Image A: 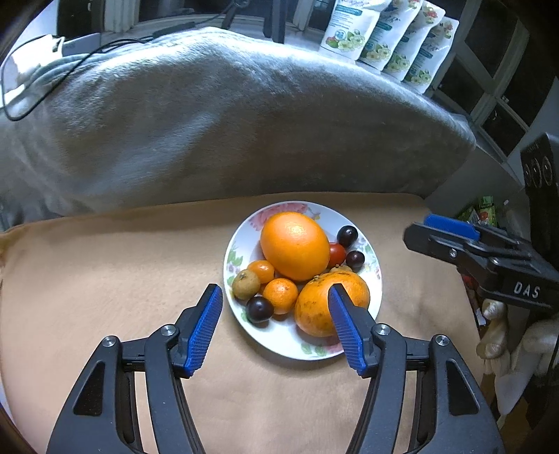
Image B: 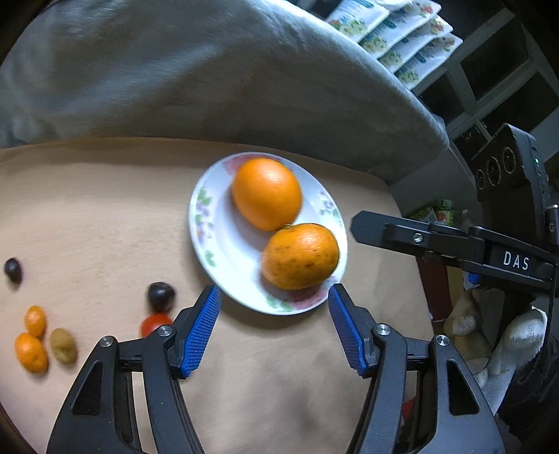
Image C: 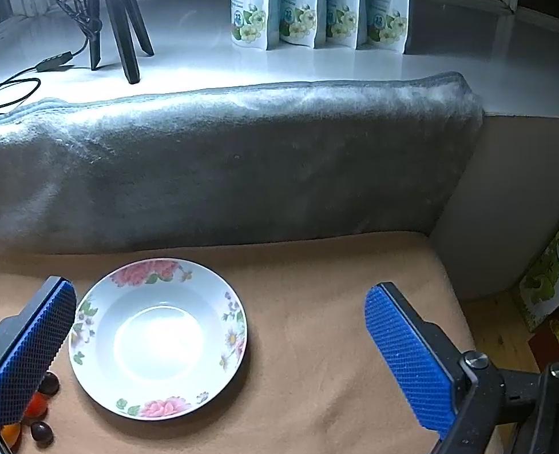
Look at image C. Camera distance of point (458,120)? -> Roughly 12.5 inches from the viewpoint.
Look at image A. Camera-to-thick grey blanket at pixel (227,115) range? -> Depth: 6.2 inches.
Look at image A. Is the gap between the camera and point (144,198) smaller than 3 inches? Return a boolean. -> False
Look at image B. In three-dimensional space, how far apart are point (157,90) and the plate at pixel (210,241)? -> Estimated: 5.7 inches.
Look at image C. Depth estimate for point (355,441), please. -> About 10.9 inches from the camera.
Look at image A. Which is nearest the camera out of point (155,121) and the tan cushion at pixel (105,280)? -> Pretty sure it's point (155,121).
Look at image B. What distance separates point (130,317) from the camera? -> Approximately 5.5 inches.
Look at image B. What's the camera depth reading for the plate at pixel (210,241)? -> About 7.1 inches.
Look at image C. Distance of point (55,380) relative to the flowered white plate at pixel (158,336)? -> About 4.8 inches, straight-line.
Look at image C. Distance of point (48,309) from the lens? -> 3.3 inches.
